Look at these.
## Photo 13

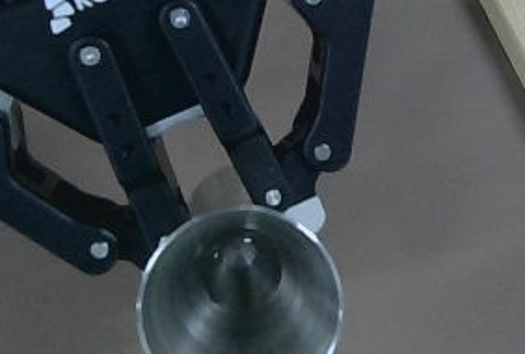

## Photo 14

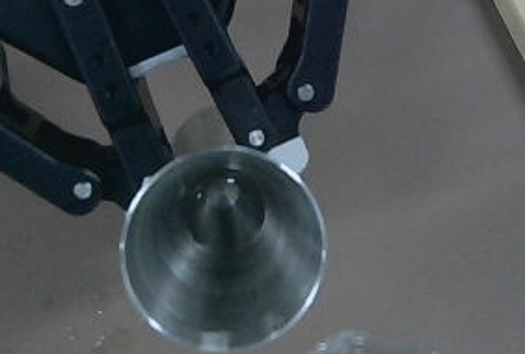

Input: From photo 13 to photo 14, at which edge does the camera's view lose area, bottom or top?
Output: top
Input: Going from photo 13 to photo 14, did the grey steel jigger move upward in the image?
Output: yes
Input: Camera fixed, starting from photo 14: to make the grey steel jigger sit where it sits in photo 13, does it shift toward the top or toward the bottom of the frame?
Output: toward the bottom
